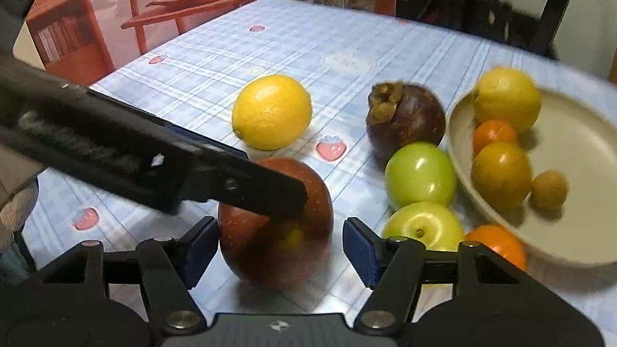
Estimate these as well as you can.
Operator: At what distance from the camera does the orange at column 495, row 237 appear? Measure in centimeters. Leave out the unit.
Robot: 13.4
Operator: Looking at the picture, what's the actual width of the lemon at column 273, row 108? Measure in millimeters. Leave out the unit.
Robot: 57
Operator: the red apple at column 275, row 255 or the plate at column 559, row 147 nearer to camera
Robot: red apple
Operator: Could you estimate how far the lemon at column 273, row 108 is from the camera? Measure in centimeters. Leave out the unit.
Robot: 22.2
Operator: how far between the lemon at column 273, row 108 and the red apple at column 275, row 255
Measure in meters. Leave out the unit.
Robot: 0.117
